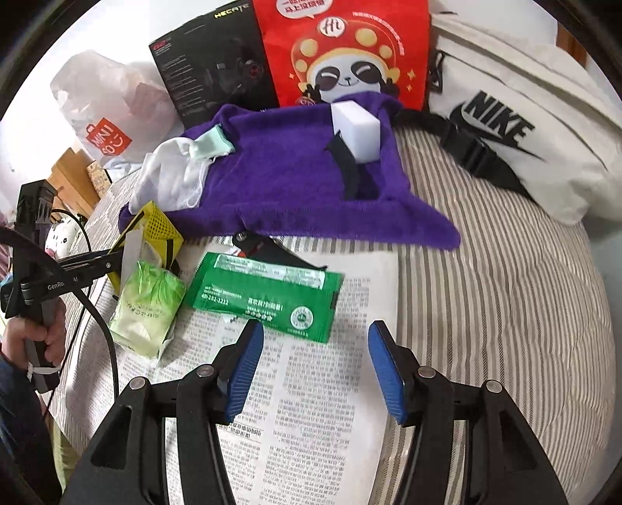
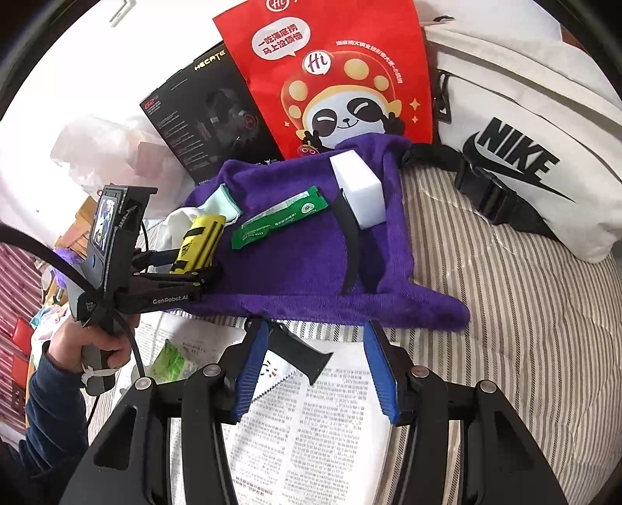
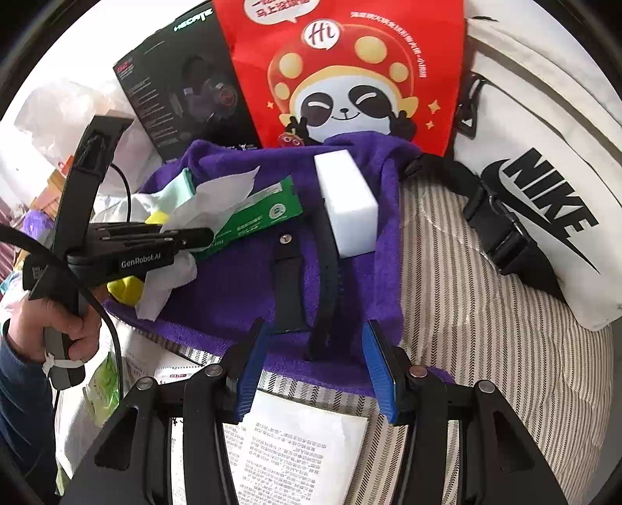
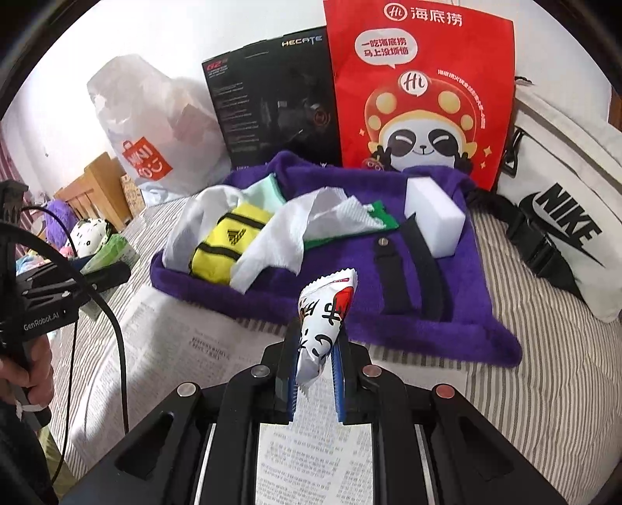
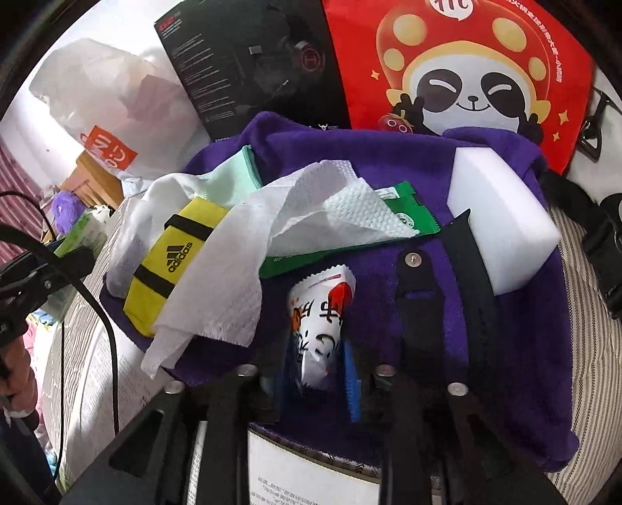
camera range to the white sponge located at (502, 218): 0.089 m
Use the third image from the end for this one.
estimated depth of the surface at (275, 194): 0.219 m
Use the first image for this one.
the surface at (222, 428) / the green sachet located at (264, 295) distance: 0.110 m
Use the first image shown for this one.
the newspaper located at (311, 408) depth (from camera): 0.137 m
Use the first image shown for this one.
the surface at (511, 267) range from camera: 0.166 m
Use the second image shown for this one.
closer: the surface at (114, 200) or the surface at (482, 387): the surface at (482, 387)
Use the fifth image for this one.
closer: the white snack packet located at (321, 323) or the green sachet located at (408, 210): the white snack packet
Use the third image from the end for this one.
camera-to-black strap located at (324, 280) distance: 0.177 m
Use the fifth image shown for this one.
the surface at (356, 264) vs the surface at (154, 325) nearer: the surface at (154, 325)
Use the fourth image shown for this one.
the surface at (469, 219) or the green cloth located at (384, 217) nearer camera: the surface at (469, 219)
